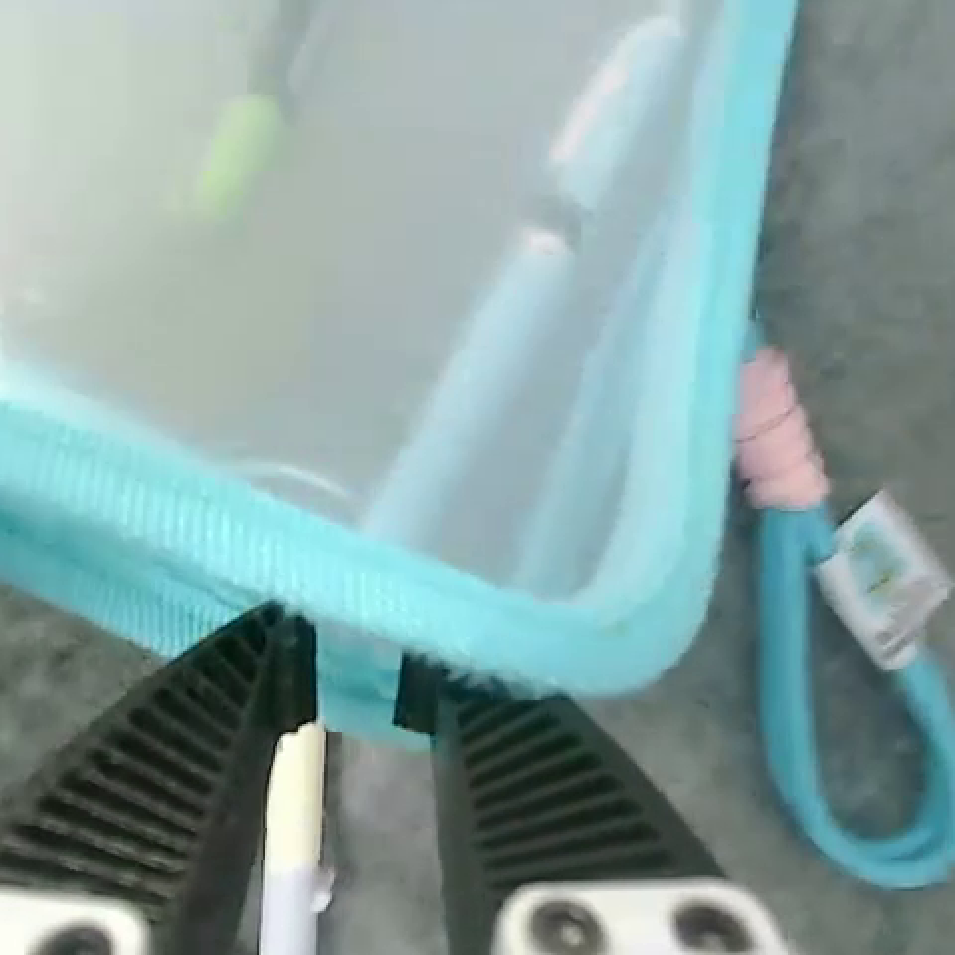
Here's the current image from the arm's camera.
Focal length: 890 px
**Question:** What is the depth value of the tag at pixel 884,581?
**Answer:** 0.206 m

**Question:** Width of the tag at pixel 884,581 please.
**Answer:** 0.026 m

